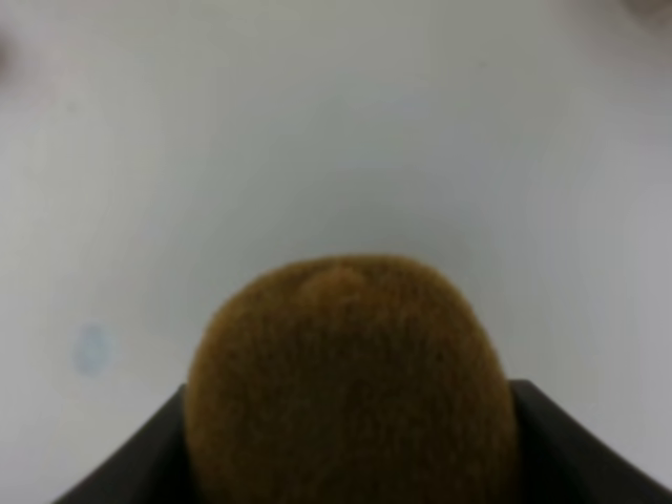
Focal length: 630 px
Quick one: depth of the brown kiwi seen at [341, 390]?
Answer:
88 millimetres
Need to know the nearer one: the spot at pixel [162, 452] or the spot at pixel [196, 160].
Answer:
The spot at pixel [162, 452]
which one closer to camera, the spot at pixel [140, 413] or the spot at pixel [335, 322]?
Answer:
The spot at pixel [335, 322]
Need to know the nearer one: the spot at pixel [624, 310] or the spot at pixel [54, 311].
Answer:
The spot at pixel [54, 311]
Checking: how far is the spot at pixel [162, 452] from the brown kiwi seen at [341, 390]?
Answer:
28 millimetres
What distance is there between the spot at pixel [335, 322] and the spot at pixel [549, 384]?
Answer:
120 millimetres
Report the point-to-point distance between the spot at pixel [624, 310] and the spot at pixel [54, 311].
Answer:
157 millimetres
